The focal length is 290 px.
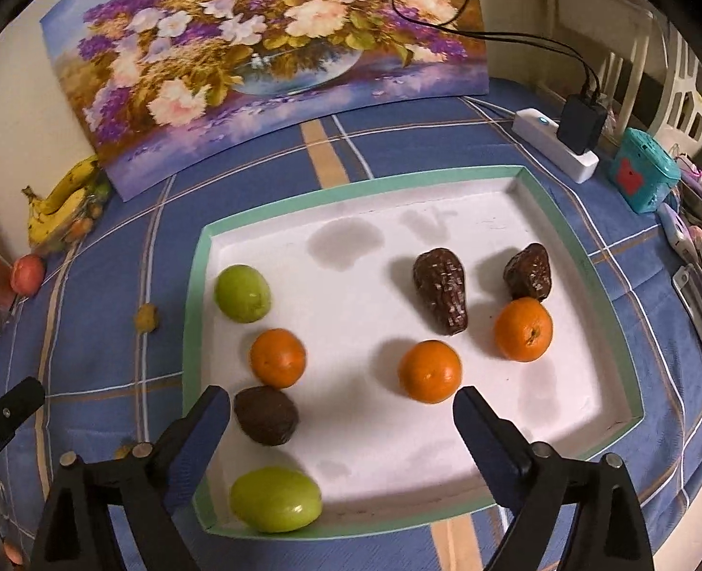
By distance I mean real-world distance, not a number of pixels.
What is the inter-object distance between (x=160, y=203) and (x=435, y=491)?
404 mm

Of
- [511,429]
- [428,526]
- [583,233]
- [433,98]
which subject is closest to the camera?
[511,429]

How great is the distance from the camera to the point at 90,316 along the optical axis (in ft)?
0.766

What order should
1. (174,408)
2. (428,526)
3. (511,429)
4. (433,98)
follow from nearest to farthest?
(511,429)
(428,526)
(174,408)
(433,98)

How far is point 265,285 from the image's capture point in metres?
0.190

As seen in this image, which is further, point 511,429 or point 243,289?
point 243,289

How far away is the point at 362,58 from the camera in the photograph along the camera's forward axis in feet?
0.958

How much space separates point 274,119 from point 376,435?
0.370 meters

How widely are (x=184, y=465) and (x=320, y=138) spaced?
0.333 meters

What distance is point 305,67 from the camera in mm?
287

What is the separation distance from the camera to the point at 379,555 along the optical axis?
11.6cm

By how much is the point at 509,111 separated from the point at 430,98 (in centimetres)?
11.4

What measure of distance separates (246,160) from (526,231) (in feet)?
1.004

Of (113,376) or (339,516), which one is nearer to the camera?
(339,516)

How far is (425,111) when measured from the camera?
12.81 inches

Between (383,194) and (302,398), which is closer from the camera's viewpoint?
(302,398)

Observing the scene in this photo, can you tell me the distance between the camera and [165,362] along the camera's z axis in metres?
0.196

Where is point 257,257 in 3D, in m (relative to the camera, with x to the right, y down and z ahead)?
(-0.076, -0.024, 0.229)

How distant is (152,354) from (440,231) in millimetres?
258

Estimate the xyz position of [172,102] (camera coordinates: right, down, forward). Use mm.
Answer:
(-221, -240, 268)

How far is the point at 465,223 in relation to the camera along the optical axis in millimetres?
223

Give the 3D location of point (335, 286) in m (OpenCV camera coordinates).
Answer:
(-0.011, 0.001, 0.207)

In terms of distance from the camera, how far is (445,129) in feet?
0.982
